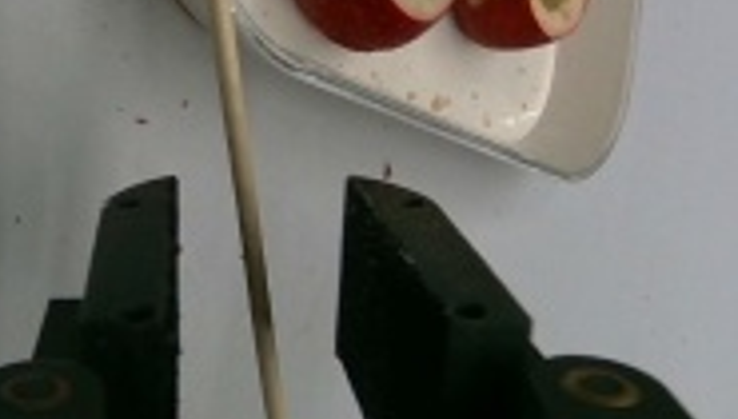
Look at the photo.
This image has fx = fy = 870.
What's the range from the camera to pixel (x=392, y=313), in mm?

88 mm

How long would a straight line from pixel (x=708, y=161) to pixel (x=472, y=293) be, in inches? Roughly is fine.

11 in

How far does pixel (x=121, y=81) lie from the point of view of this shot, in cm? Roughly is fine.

13 cm

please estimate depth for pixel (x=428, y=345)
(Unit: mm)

80 mm

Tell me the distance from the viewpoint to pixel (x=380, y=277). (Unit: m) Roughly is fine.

0.09 m

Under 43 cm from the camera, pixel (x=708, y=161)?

yep

